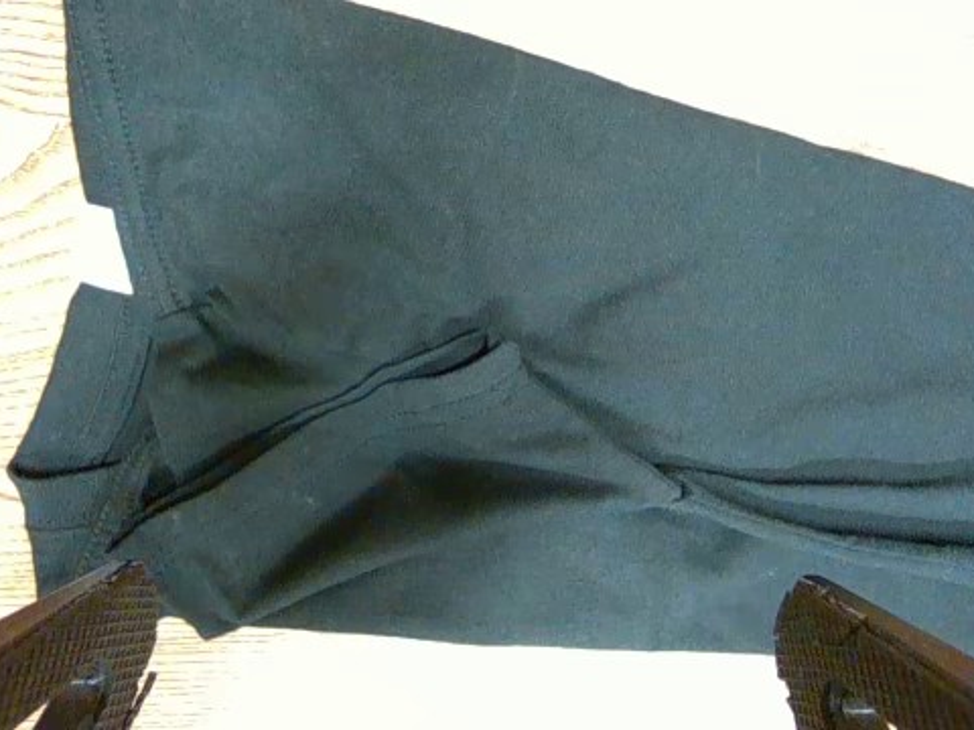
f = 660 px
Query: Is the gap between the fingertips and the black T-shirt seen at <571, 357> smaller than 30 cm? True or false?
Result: true
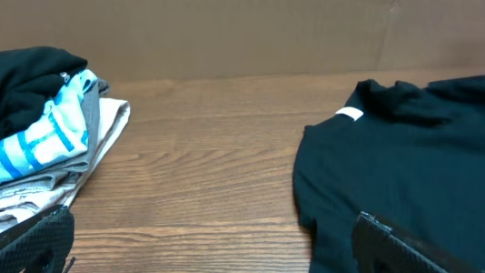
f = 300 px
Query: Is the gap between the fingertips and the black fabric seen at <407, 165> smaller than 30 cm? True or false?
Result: false
